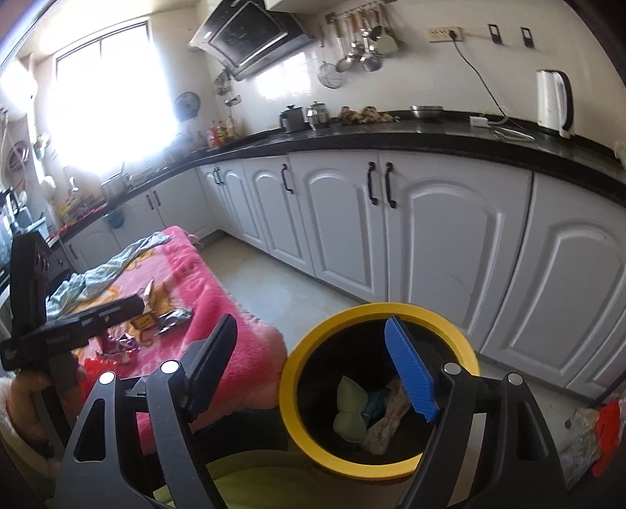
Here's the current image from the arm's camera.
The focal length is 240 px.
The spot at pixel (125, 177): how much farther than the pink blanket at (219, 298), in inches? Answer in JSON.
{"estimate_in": 40.3}
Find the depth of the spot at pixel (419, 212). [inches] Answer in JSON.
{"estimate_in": 22.8}
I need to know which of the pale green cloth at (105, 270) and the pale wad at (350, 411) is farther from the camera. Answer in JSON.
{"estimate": "pale green cloth"}
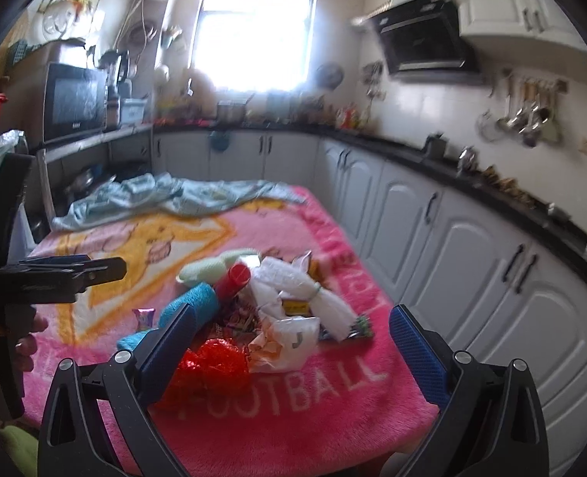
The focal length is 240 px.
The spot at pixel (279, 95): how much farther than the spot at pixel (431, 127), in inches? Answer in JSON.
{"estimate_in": 26.0}
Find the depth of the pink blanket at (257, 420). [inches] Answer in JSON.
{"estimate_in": 7.3}
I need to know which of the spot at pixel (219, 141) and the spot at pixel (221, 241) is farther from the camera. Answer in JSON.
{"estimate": "spot at pixel (219, 141)"}
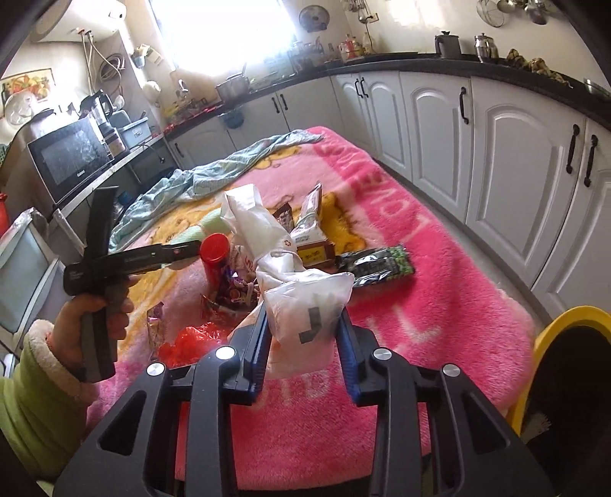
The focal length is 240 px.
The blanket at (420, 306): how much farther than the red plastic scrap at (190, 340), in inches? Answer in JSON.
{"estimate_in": 1.0}
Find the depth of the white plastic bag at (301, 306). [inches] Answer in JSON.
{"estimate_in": 4.4}
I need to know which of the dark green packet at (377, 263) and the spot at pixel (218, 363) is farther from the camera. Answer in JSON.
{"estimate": "dark green packet at (377, 263)"}
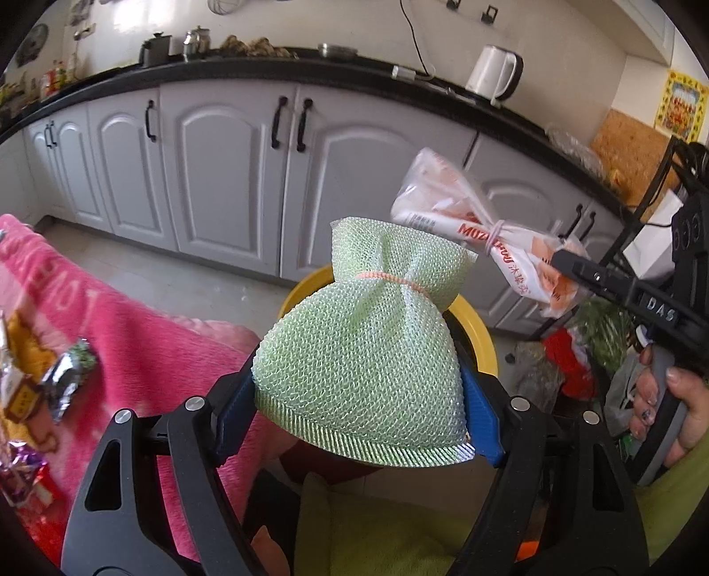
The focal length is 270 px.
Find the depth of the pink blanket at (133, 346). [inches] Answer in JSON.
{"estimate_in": 6.5}
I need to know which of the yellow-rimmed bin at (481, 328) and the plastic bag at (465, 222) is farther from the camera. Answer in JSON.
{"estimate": "yellow-rimmed bin"}
